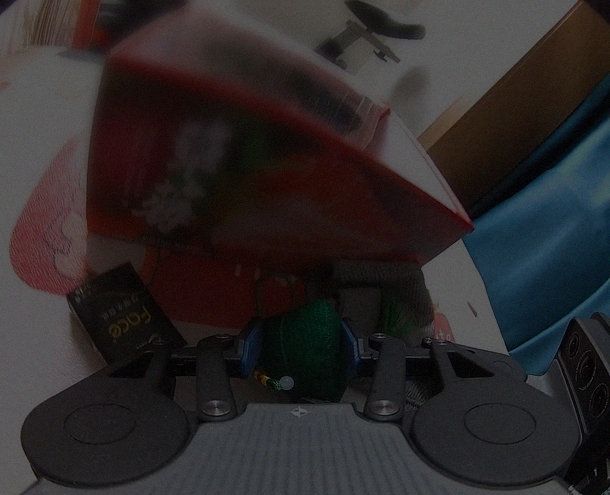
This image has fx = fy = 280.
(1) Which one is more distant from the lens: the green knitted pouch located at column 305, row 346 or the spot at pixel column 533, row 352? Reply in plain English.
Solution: For the green knitted pouch located at column 305, row 346 versus the spot at pixel column 533, row 352, the deeper object is the spot at pixel column 533, row 352.
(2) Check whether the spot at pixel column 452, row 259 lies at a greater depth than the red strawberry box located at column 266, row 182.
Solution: Yes.
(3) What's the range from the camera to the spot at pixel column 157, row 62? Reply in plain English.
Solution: In camera coordinates, the spot at pixel column 157, row 62 has a depth of 9.0 centimeters.
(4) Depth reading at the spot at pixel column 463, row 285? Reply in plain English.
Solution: Along the camera's viewing axis, the spot at pixel column 463, row 285 is 48.5 centimeters out.
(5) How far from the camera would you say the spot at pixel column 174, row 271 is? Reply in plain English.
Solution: From where the picture was taken, the spot at pixel column 174, row 271 is about 19.0 centimeters away.
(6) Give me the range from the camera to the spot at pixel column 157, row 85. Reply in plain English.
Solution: The estimated depth of the spot at pixel column 157, row 85 from the camera is 9.6 centimeters.
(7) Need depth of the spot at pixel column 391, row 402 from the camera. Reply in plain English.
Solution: Along the camera's viewing axis, the spot at pixel column 391, row 402 is 6.2 centimeters out.
